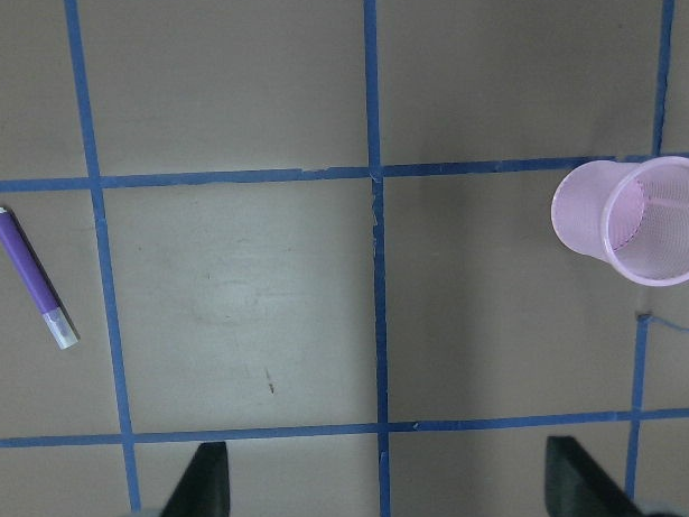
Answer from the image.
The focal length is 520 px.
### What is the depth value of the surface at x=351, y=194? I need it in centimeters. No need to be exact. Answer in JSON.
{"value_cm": 45}

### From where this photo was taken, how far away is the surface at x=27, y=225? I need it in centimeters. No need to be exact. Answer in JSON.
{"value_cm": 45}

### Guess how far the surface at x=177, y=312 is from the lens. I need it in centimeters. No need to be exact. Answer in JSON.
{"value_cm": 47}

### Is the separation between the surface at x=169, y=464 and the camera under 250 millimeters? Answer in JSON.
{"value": false}

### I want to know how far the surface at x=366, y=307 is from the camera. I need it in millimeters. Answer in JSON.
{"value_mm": 470}

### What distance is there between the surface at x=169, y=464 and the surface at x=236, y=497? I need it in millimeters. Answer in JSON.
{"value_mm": 72}

